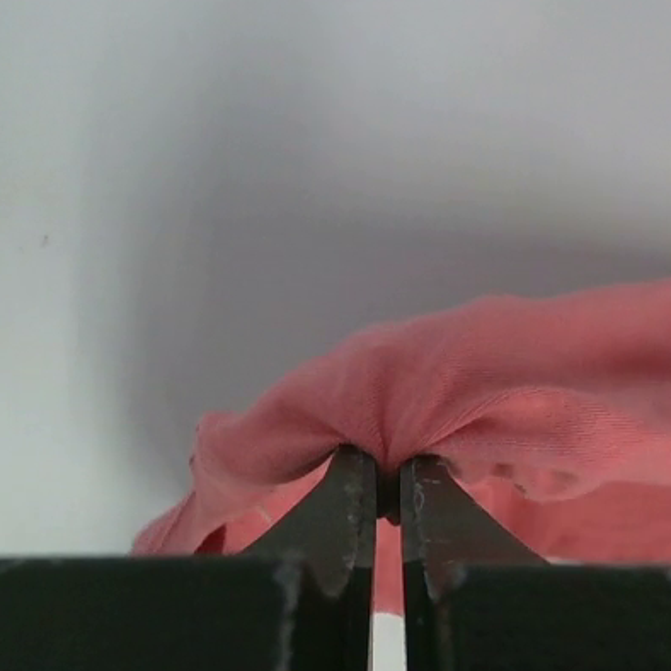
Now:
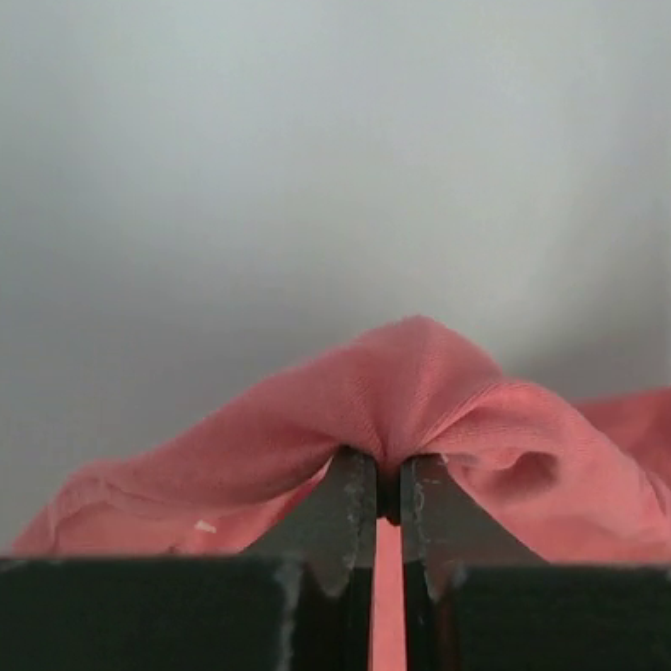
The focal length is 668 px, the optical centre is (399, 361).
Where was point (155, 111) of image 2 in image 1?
out of view
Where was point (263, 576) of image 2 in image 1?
on the gripper
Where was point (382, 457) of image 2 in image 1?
on the gripper
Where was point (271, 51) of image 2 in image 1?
out of view
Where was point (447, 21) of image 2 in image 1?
out of view
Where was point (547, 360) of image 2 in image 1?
out of view
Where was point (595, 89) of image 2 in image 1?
out of view
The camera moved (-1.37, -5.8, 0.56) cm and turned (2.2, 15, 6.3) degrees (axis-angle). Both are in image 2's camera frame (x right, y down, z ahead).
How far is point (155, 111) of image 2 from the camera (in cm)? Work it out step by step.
In image 1: out of view, so can't triangulate
Depth ≈ 39.1 cm
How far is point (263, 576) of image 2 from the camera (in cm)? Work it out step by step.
In image 1: it moves with the camera, so can't triangulate
Depth ≈ 3.5 cm
